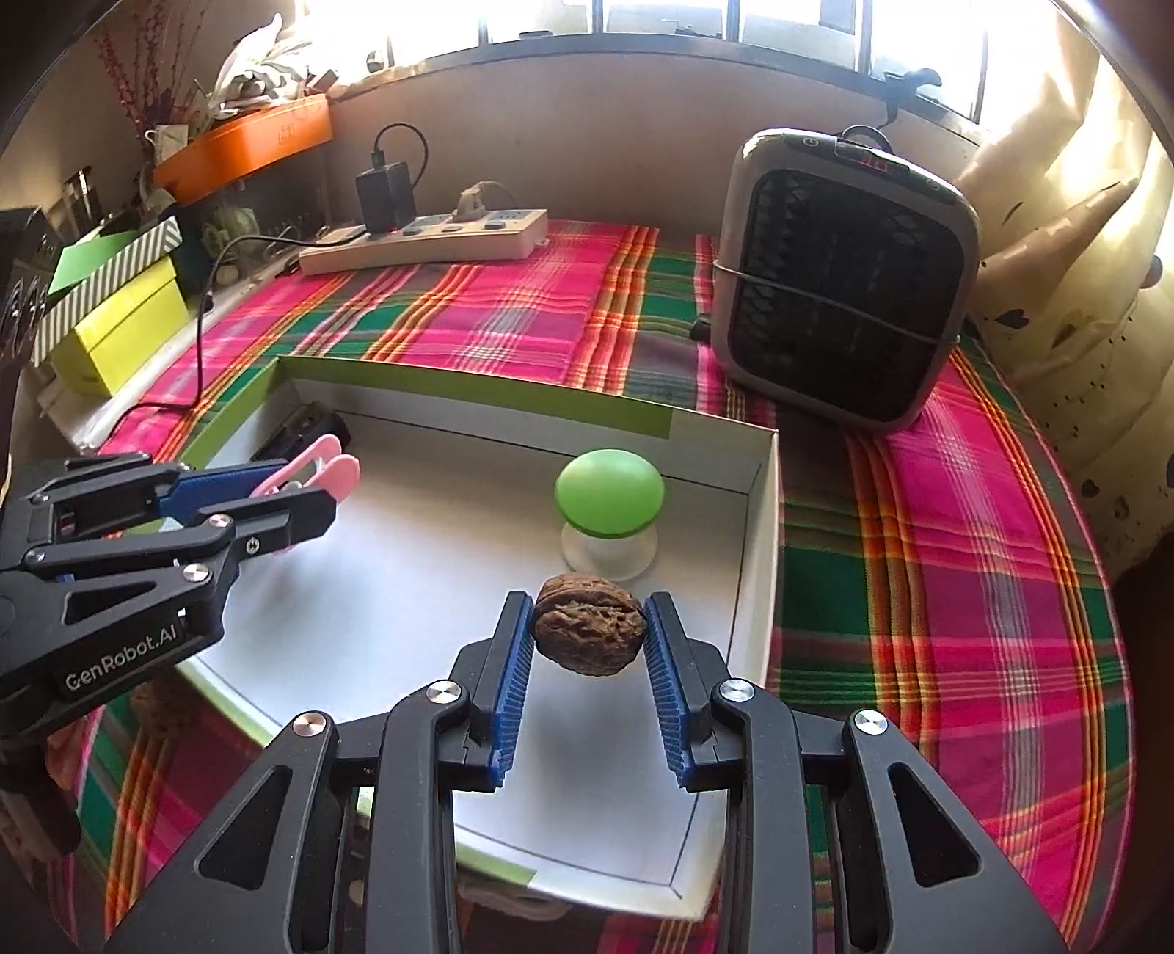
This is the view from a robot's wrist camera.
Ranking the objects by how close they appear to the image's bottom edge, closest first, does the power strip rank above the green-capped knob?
no
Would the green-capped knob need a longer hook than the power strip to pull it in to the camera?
no
